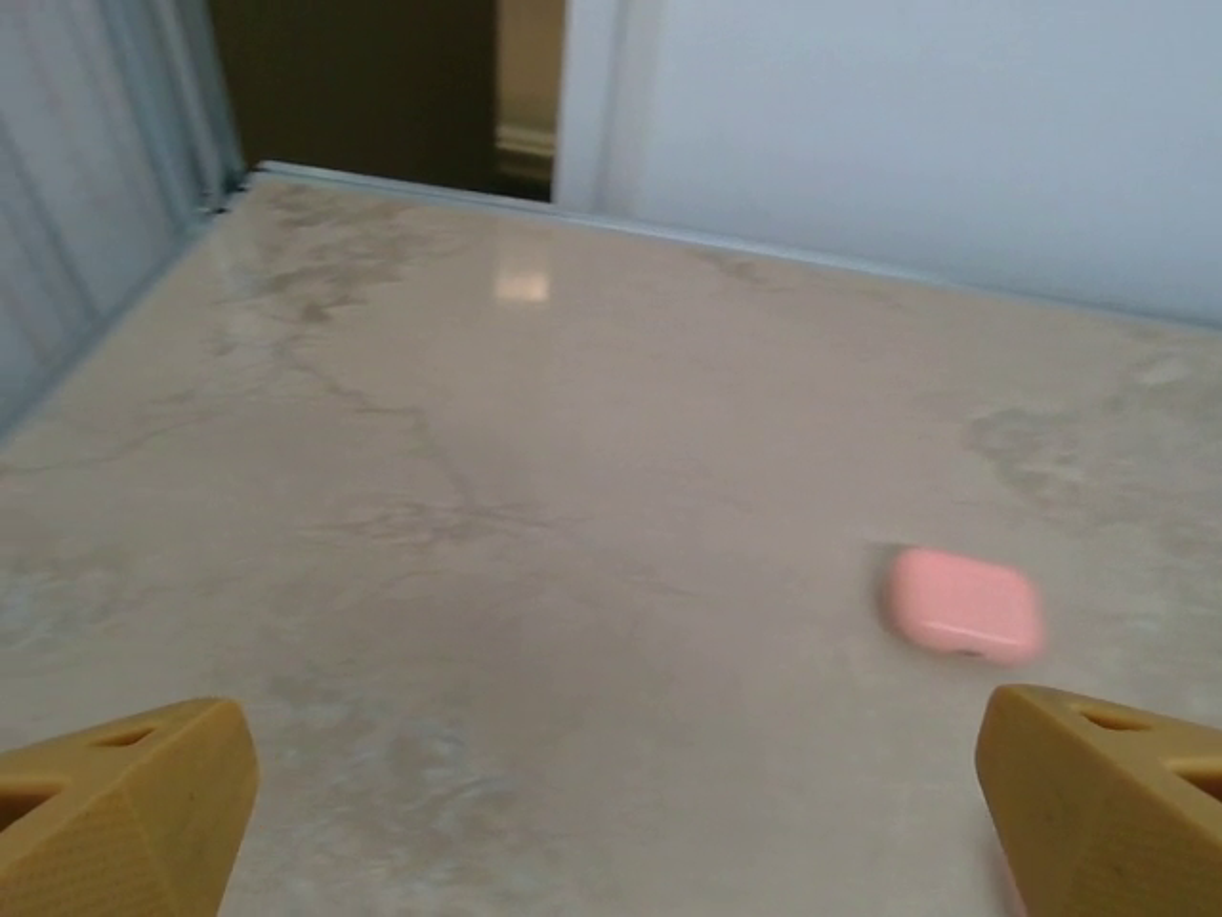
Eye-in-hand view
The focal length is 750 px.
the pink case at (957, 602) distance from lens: 295 mm
